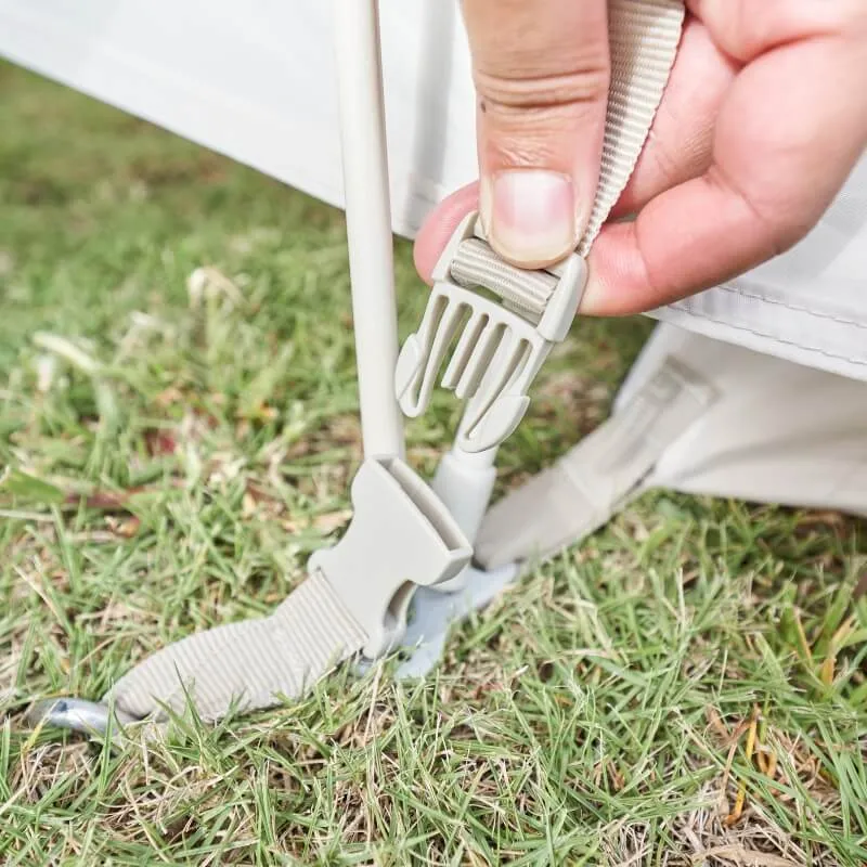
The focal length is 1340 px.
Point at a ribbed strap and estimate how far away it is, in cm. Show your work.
Position in the image: (245, 660)
Edges: (115, 706), (353, 621)
Size in pixels = sqrt((353 - 115)^2 + (706 - 621)^2) = 253 px
Actual size: about 5.0 cm
Depth = focal length * actual size / size in pixels = 1340 * 5.0 / 253 = 26.5 cm
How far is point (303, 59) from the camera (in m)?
0.265
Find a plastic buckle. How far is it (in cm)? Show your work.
Position in the image: (483, 348)
Edges: (414, 417), (572, 255)
Size in pixels = sqrt((572 - 414)^2 + (417 - 255)^2) = 226 px
Actual size: about 4.0 cm
Depth = focal length * actual size / size in pixels = 1340 * 4.0 / 226 = 23.7 cm
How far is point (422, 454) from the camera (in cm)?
33.1
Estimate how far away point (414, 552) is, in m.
0.245
